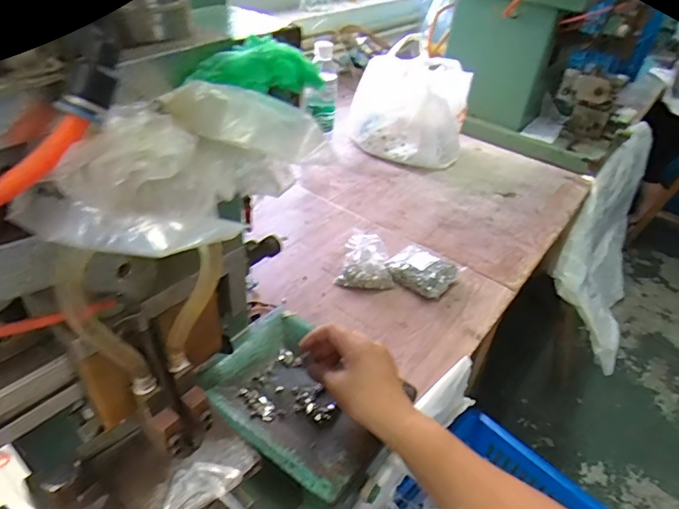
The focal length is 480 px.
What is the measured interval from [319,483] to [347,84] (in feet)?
3.875

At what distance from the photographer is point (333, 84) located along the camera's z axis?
91.8 centimetres

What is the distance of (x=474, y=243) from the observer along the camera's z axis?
82.0 centimetres

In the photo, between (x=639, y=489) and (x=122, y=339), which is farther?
(x=639, y=489)

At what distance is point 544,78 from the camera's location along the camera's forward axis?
1031 mm

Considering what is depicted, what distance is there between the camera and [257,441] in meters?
0.427

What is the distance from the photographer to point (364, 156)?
1029 mm

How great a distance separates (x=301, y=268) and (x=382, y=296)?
5.13 inches

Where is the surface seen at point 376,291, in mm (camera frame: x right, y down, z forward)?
(54, 54, 703)

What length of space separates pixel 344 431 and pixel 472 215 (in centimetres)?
55.4

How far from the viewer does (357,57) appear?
1.363m

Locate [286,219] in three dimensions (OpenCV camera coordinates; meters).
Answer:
(-0.090, -0.059, 0.817)

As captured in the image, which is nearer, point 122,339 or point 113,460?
point 122,339

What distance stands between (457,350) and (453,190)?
1.457 feet

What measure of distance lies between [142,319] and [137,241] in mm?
78

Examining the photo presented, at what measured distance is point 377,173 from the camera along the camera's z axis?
3.227ft

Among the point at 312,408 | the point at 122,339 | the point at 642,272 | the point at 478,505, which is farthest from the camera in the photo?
the point at 642,272

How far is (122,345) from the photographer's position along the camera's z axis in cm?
20.5

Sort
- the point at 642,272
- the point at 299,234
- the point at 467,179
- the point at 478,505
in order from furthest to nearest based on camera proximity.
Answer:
the point at 642,272 → the point at 467,179 → the point at 299,234 → the point at 478,505

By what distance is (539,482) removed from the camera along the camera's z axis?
0.882 metres

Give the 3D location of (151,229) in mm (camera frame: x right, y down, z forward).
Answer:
(-58, -8, 148)

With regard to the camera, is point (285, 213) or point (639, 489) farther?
point (639, 489)

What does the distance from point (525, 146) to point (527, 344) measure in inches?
24.47
